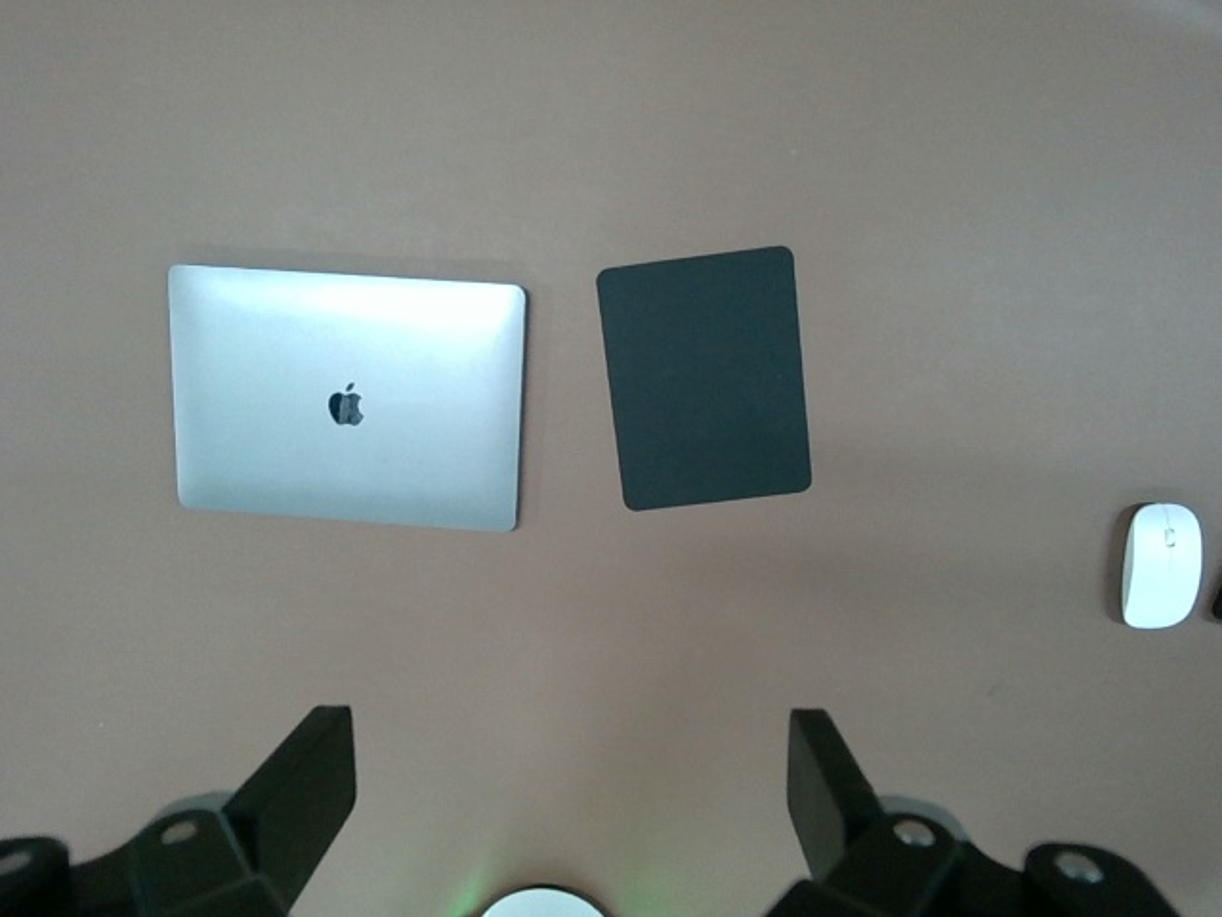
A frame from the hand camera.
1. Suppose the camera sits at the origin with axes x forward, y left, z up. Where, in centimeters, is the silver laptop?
[63.5, 24.1, 6.0]
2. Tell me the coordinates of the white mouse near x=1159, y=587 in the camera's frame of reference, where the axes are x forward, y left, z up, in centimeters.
[62.4, -46.2, -10.3]
